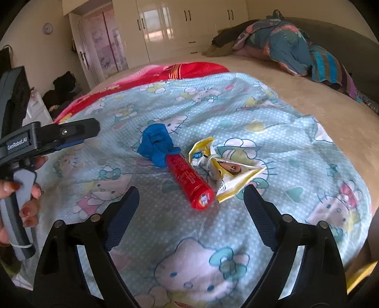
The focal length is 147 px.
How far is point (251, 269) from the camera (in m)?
0.102
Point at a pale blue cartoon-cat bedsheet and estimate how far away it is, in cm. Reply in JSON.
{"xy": [213, 237], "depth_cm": 13.4}
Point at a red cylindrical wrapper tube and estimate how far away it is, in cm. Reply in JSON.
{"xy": [189, 181], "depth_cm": 16.6}
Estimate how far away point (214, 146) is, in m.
0.240
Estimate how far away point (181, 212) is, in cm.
16.0
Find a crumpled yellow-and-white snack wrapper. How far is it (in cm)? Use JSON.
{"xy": [222, 170], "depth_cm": 18.0}
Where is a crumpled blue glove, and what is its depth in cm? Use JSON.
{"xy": [155, 147], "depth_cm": 20.8}
